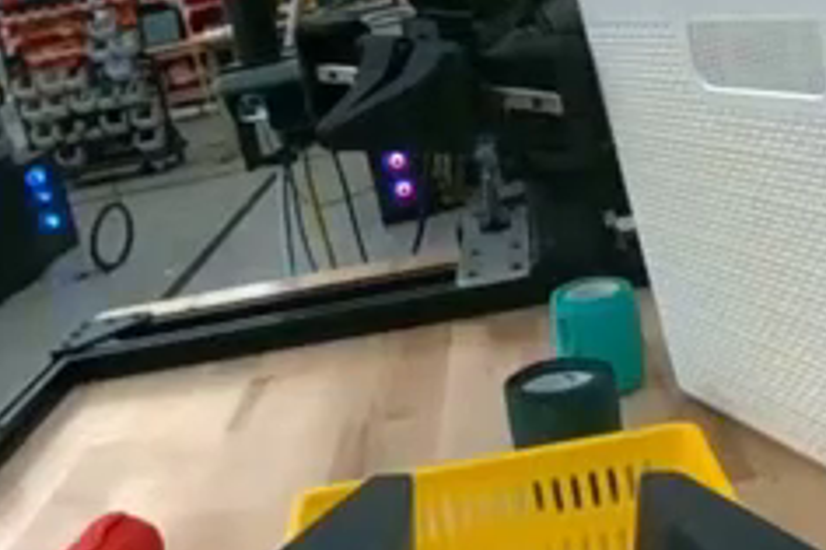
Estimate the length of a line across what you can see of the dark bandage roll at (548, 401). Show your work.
Actual size: about 4.5 cm
Edge pixels: (510, 409), (614, 389)
Apparent size = sqrt((614 - 510)^2 + (409 - 389)^2) = 106 px
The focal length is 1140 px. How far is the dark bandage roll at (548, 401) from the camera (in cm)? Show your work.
Distance from the camera = focal length * actual size / apparent size = 1140 * 4.5 / 106 = 48.4 cm
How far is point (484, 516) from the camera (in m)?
0.430
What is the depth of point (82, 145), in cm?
506.8
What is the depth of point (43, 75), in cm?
493.9
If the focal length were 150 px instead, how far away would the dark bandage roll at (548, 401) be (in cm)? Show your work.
Distance from the camera = focal length * actual size / apparent size = 150 * 4.5 / 106 = 6.4 cm
